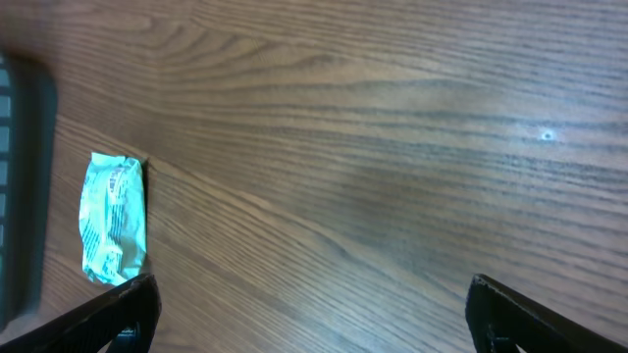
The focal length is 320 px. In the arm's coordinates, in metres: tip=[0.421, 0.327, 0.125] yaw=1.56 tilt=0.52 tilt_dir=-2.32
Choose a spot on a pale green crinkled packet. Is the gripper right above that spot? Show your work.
Pale green crinkled packet: pixel (112, 216)
Going straight down, the gripper lands at: (388, 212)
Error right in the image ≈ -0.247 m
Error up in the image ≈ -0.020 m
Image right, in the arm's axes = (cos(yaw), sin(yaw)) = (cos(1.56), sin(1.56)) = (0.011, 1.000)
Image up, in the arm's axes = (-sin(yaw), cos(yaw)) = (-1.000, 0.011)
Move = error right × image right + error up × image up = -0.247 × (0.011, 1.000) + (-0.020) × (-1.000, 0.011) = (0.017, -0.247) m
Target = tip + move = (0.421, 0.327) + (0.017, -0.247) = (0.438, 0.080) m
Length of the move = √(0.017² + (-0.247)²) = 0.248 m
Lined up (within 0.02 m)? 0.248 ≥ 0.02, so no
